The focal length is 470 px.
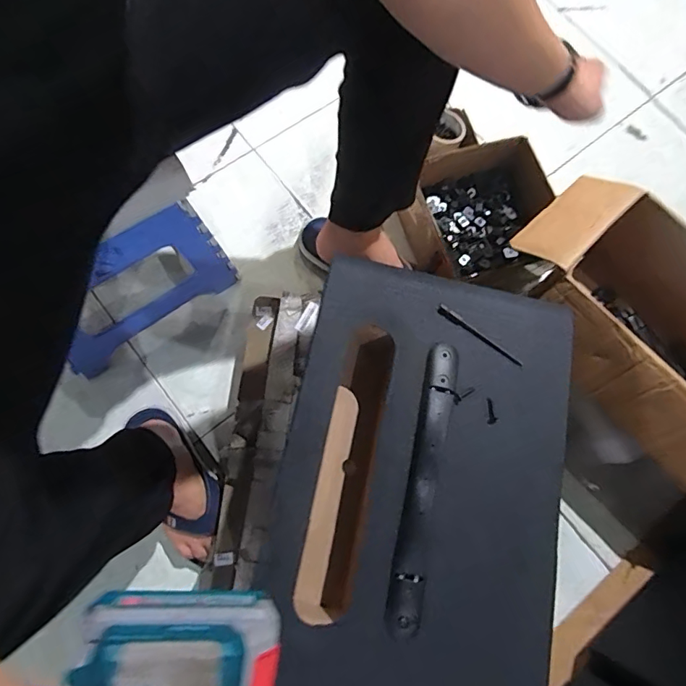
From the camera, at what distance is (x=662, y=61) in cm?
112.6

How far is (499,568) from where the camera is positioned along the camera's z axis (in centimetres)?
40.5

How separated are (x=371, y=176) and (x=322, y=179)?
0.311m

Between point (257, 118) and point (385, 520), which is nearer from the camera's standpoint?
point (385, 520)

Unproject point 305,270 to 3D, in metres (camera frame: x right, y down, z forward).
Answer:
(-0.069, -0.135, 0.877)

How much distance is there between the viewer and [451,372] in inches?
18.05

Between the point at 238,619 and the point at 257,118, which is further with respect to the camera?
the point at 257,118

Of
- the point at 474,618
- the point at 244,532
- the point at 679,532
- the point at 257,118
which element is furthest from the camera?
the point at 257,118

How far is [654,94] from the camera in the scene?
1.099m

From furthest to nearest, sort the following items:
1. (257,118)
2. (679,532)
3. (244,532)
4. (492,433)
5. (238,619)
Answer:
(257,118)
(679,532)
(244,532)
(492,433)
(238,619)

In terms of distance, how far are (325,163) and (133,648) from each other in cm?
85.5

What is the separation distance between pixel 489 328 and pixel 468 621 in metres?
0.264

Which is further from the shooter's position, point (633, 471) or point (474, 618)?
point (633, 471)

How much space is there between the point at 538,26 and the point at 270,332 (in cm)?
51.7

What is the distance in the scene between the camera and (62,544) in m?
0.380

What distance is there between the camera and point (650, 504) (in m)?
0.810

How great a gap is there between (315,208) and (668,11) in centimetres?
105.5

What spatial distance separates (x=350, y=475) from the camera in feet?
1.650

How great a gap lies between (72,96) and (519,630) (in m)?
0.550

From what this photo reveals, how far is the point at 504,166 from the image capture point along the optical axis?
0.879m

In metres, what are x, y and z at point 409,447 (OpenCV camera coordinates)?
(0.062, 0.097, 0.438)

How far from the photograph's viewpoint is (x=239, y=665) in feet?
0.892

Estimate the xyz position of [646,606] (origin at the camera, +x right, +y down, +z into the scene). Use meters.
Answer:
(0.468, 0.407, 0.730)
